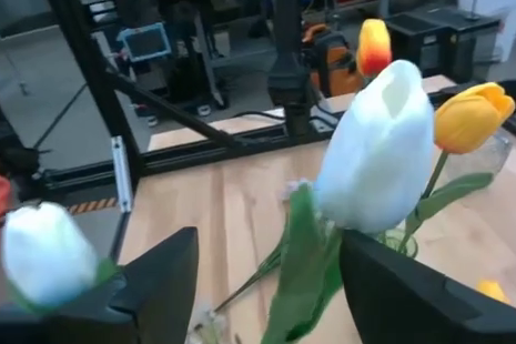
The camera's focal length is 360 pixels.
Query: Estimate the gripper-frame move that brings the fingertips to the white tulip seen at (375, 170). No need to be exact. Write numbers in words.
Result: Right by twenty-eight millimetres, up by twenty-three millimetres, back by one millimetre
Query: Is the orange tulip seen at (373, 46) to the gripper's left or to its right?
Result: Right
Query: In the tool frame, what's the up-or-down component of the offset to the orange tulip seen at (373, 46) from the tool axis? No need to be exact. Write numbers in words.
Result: Up by fifty-five millimetres
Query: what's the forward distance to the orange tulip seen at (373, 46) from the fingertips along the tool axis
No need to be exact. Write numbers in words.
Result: Two hundred sixteen millimetres
